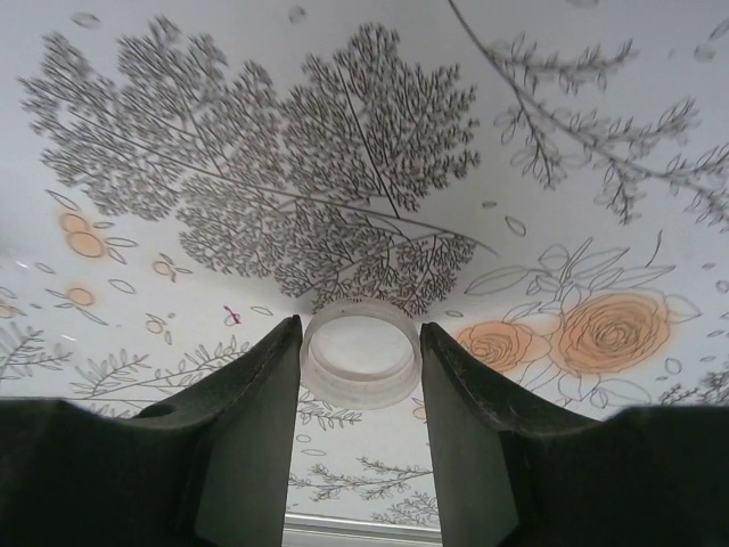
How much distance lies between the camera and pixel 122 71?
112mm

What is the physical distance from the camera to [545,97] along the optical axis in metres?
0.11

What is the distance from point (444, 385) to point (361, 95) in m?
0.07

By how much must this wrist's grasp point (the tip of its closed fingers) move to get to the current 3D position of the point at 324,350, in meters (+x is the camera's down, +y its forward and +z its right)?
(0.008, 0.008, -0.013)

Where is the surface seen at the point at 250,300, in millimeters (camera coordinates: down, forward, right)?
(10, 154, -40)

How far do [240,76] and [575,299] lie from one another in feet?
0.40

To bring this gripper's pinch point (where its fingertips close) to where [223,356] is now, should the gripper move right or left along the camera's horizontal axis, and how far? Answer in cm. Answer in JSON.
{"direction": "left", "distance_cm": 5.3}

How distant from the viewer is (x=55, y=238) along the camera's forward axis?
143mm

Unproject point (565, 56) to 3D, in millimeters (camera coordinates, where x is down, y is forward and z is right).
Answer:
(-51, 106, 47)

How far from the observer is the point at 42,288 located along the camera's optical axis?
15.6 centimetres

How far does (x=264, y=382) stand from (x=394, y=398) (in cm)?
8.1

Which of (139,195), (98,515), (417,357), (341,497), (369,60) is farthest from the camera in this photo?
(341,497)

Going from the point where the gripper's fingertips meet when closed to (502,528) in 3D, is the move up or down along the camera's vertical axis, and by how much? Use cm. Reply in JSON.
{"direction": "down", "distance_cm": 1.9}

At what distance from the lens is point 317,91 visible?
0.11 meters

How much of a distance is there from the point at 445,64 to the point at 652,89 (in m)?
0.05

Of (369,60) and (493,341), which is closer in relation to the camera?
(369,60)

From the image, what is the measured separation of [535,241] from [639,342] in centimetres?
6.1

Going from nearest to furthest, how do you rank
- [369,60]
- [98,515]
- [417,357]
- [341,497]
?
1. [98,515]
2. [369,60]
3. [417,357]
4. [341,497]

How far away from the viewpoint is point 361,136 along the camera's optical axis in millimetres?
119

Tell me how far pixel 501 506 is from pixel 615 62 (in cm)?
10.2

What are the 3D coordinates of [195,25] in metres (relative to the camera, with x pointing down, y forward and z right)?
(-0.058, 0.105, -0.041)

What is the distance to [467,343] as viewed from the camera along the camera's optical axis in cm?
16.2

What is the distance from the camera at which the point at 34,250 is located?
0.15m

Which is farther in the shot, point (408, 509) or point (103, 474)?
point (408, 509)

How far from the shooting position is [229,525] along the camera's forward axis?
2.93 inches

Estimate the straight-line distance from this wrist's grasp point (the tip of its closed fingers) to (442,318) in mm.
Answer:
29

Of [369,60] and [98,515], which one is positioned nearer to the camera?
[98,515]
